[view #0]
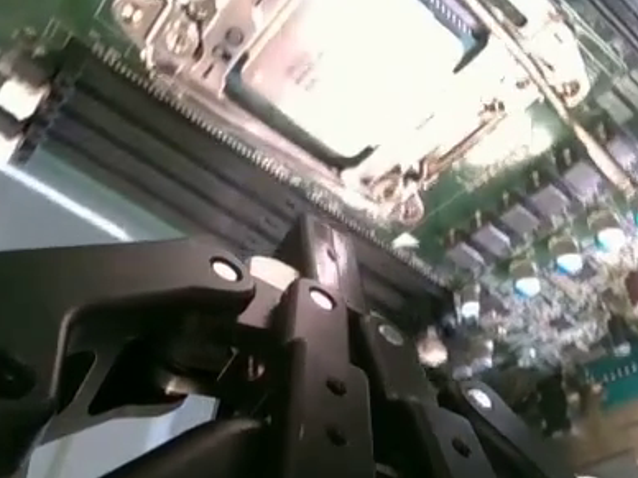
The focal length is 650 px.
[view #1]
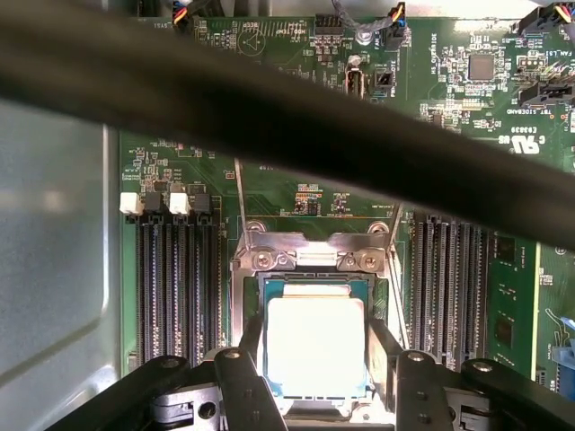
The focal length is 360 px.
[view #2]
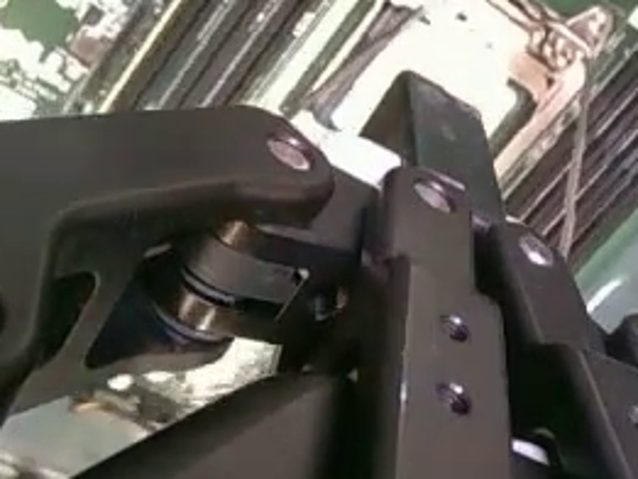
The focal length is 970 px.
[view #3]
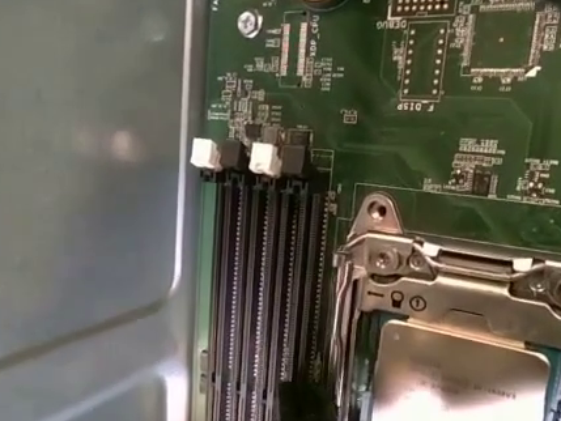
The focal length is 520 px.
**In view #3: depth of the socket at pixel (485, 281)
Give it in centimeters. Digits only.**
13.0

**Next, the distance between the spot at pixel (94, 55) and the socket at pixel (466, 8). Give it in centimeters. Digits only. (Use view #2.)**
10.1

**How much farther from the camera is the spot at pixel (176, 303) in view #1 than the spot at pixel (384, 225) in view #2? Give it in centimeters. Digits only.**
5.0

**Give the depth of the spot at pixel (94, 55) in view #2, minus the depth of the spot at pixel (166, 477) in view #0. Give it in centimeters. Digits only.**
19.0

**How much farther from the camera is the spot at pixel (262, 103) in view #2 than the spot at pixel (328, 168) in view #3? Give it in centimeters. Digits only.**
11.9

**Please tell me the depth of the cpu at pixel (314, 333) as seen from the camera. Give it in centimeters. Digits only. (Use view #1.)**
15.1

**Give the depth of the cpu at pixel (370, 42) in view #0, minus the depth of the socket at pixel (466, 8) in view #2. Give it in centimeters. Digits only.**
-10.3

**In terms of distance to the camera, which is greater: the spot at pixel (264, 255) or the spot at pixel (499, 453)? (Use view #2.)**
spot at pixel (264, 255)

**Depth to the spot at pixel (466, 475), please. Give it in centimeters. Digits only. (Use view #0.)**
8.3

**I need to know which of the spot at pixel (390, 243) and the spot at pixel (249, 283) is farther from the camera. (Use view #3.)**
spot at pixel (249, 283)

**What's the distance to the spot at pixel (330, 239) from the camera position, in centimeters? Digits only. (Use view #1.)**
15.5

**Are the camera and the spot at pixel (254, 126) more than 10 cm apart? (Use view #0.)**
yes

